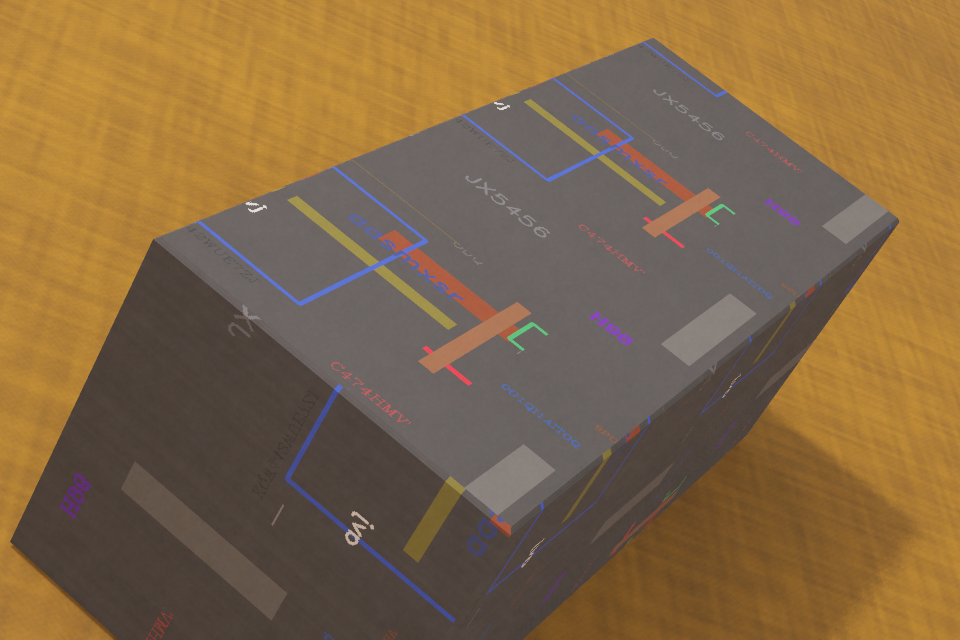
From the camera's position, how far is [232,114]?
0.508m

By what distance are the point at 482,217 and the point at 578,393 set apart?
0.048m

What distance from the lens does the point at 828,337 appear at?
56.8 cm

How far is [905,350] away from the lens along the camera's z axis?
1.918 feet

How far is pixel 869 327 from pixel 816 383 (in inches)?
2.00

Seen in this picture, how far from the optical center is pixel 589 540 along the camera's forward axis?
381 millimetres

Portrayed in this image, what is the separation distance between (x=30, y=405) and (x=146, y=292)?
0.247 feet

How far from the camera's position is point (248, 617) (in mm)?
330

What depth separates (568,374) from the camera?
342mm

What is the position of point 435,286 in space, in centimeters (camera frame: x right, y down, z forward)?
(-0.8, -0.6, 34.4)

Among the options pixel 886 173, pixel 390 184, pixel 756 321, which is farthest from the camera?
pixel 886 173

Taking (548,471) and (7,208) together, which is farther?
(7,208)

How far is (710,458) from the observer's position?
0.466m

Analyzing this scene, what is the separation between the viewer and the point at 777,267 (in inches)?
16.29

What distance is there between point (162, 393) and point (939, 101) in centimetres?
51.1

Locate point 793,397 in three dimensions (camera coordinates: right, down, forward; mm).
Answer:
(84, 21, 530)

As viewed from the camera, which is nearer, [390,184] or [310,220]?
[310,220]
